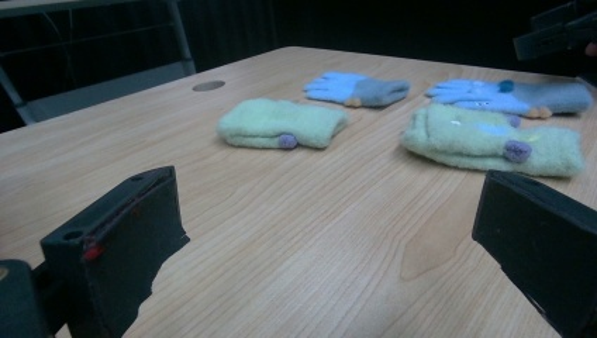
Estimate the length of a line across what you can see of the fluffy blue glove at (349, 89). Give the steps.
True size ≈ 12.8 cm
Edges: (304, 86), (407, 94)
Apparent size = sqrt((407 - 304)^2 + (94 - 86)^2) = 103 px
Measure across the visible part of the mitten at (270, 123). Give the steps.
True size ≈ 11.7 cm
Edges: (219, 121), (344, 126)
Apparent size = sqrt((344 - 219)^2 + (126 - 121)^2) = 125 px
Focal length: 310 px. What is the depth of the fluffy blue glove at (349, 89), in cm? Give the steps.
Depth = focal length * true size / apparent size = 310 * 12.8 / 103 = 38.5 cm
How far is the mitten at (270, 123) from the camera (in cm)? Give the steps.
Depth = focal length * true size / apparent size = 310 * 11.7 / 125 = 29.0 cm
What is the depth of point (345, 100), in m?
0.340
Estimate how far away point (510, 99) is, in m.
0.295
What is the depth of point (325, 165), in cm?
24.4
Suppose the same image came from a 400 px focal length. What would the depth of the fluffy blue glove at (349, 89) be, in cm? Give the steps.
Depth = focal length * true size / apparent size = 400 * 12.8 / 103 = 49.7 cm
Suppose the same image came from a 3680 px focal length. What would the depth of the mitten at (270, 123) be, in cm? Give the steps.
Depth = focal length * true size / apparent size = 3680 * 11.7 / 125 = 344.4 cm
